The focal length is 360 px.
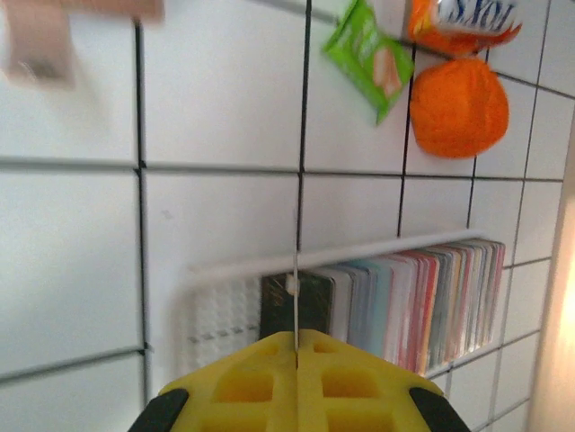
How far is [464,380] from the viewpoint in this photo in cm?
38.7

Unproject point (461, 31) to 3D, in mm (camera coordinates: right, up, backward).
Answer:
(124, 134, -251)

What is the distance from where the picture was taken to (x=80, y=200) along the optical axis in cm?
17.0

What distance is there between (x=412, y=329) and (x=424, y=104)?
0.159 metres

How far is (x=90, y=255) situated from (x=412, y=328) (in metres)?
0.195

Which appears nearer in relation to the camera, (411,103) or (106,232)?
(106,232)

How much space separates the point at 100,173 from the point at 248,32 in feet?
0.369

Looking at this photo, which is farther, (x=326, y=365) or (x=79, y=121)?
(x=79, y=121)

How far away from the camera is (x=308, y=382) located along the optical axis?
0.213 feet

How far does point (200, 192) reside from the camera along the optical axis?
20.0 cm

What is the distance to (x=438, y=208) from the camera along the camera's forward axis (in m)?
0.317

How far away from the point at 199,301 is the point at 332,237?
0.103 m

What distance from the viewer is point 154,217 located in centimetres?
18.9

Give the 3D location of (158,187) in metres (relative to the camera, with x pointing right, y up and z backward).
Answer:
(-0.068, 0.017, -0.188)

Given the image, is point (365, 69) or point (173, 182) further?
point (365, 69)

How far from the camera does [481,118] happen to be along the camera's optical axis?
0.247 metres

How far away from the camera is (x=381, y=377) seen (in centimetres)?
6.6
